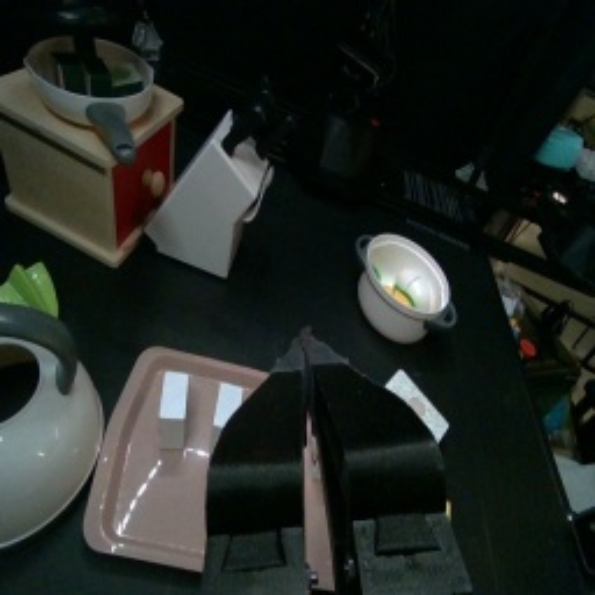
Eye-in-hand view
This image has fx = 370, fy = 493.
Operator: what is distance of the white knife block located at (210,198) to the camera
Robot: It's roughly 45.6 cm from the lens.
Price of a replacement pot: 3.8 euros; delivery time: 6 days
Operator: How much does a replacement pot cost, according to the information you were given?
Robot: 3.8 euros
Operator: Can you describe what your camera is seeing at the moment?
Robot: I see a dark tabletop set with what look like toy kitchen items: a kettle, a pan resting on a wooden box with a red front, a knife block, a two-handled pot and a pink tray holding white blocks. My black gripper reaches in from the bottom of the view, and some clutter is visible beyond the table on the right.
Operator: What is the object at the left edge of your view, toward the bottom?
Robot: A white kettle with a grey handle
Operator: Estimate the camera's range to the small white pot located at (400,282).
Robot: Maybe 59.2 cm.
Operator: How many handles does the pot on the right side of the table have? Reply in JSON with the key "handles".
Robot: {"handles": 2}
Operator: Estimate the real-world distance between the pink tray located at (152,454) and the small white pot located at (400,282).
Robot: Approximately 41.3 cm.
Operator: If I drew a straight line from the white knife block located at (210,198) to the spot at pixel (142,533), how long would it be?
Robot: 28.7 cm
